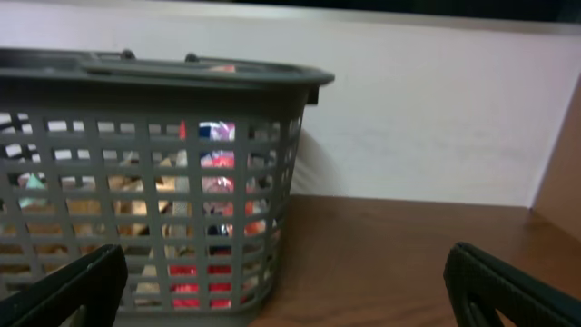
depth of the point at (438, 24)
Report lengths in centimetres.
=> 54.2cm
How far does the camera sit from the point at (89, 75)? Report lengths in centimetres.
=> 18.2cm
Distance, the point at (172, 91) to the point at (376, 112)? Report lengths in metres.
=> 0.473m
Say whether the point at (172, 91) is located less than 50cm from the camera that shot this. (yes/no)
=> Yes
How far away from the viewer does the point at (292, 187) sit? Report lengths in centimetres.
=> 65.6cm
